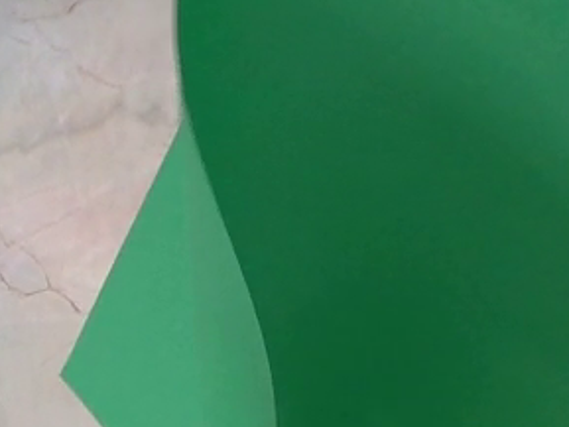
(1) How do the spot at [505, 28] and the spot at [2, 119] compare, which is closer to the camera? Return JSON.
Solution: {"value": "spot at [505, 28]"}
(2) Are the camera and the spot at [300, 150] separated by more than 0.07 m? Return JSON.
Solution: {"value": true}
(3) Report the depth value at the spot at [48, 270]. Report lengths in m. Return JSON.
Solution: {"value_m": 0.181}
